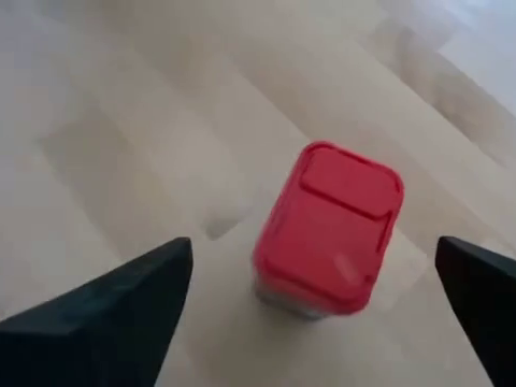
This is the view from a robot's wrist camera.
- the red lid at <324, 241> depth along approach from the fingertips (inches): 1.1
